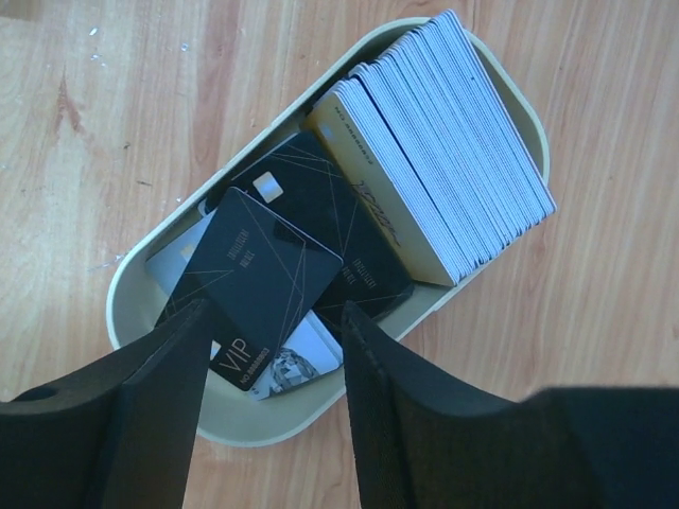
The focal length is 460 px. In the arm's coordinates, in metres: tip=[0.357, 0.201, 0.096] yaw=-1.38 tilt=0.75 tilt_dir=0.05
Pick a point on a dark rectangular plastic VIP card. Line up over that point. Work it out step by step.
Dark rectangular plastic VIP card: pixel (262, 269)
Where the gripper would land: (263, 286)
Gap right in the image: about 0.000 m
Gap up in the image: about 0.007 m
Image right, in the arm's axes = (cos(yaw), sin(yaw)) = (cos(-1.38), sin(-1.38)) = (0.190, -0.982)
Image up, in the arm's axes = (-sin(yaw), cos(yaw)) = (0.982, 0.190)
Move = gap right * image right + gap up * image up = 0.000 * (0.190, -0.982) + 0.007 * (0.982, 0.190) = (0.007, 0.001) m
Target = tip + move = (0.357, 0.201) + (0.007, 0.001) = (0.364, 0.202) m
Distance to move = sqrt(0.007^2 + 0.001^2) = 0.007 m
Lined up before the move (within 0.02 m)? 0.007 < 0.02, so yes
